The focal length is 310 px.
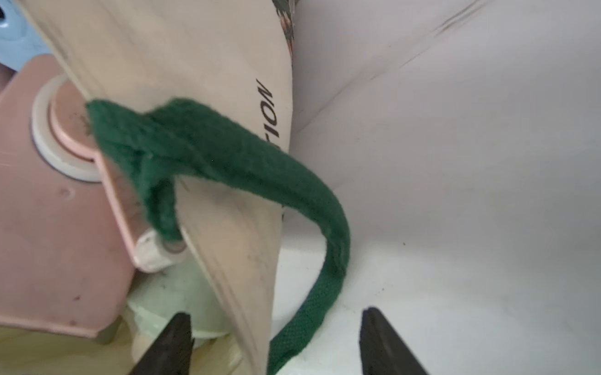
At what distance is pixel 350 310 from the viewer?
182 millimetres

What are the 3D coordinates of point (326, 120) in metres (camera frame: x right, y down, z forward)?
(0.017, -0.042, 0.204)

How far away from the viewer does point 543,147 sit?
0.14 metres

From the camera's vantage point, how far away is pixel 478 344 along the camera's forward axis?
0.15m

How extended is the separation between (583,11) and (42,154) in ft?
0.71

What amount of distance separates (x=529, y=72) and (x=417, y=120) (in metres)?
0.05

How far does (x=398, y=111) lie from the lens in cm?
17.9

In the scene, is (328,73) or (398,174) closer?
(398,174)

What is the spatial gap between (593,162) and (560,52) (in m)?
0.05

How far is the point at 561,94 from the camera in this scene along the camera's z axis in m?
0.14

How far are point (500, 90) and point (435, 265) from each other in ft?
0.28

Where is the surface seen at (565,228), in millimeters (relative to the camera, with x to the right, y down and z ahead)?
(106, 15, 137)

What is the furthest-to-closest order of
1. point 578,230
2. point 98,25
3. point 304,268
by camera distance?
point 304,268
point 578,230
point 98,25

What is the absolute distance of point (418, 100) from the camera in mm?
174

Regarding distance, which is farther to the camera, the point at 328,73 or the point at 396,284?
the point at 328,73

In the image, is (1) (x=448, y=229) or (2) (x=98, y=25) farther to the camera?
(1) (x=448, y=229)

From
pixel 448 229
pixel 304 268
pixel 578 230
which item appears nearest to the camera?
pixel 578 230

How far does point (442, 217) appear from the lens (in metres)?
0.16

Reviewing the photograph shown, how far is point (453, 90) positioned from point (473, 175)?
1.67 inches

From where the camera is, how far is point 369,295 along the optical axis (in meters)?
0.18

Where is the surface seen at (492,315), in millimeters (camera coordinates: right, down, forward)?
(83, 51, 147)

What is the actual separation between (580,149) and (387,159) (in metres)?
0.08

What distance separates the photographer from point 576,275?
134mm
